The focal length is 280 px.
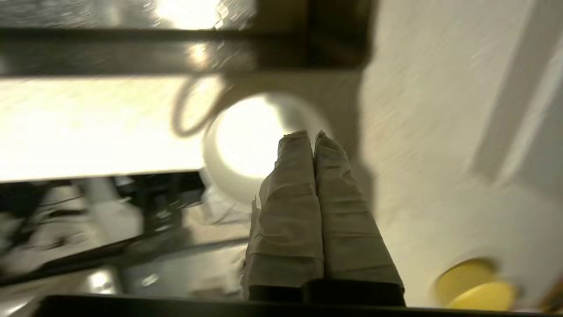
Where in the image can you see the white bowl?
(246,140)

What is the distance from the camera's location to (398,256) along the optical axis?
436mm

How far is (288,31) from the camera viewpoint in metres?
0.45

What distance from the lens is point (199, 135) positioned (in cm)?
29.1
